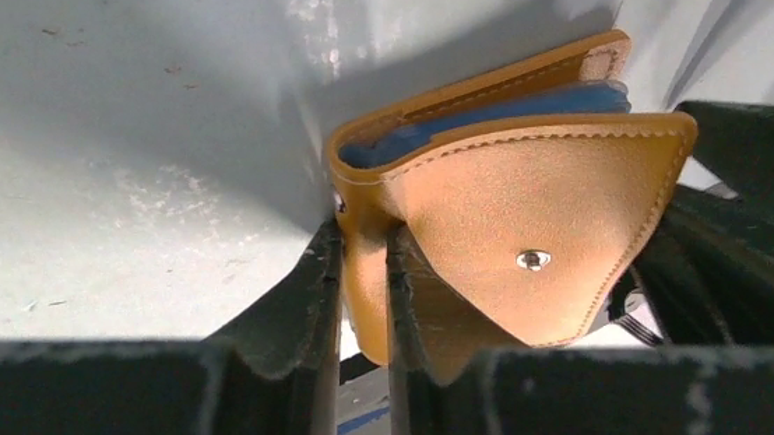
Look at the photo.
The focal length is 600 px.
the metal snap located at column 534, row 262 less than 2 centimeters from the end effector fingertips No.
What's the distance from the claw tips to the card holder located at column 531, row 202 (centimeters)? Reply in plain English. 4.1 centimeters, roughly.
